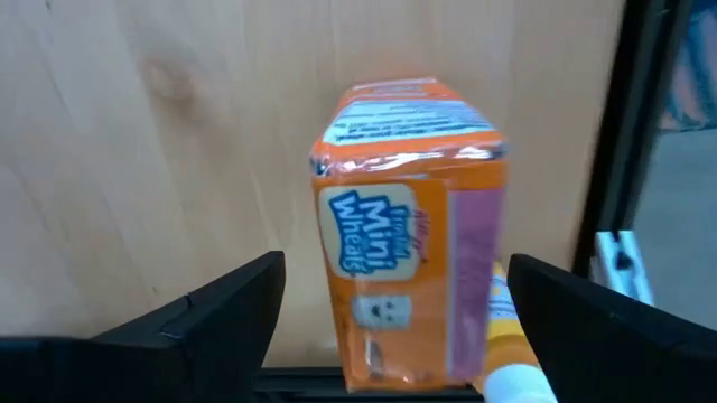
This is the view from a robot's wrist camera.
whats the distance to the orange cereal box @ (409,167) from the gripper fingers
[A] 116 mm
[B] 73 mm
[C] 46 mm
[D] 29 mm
[C] 46 mm
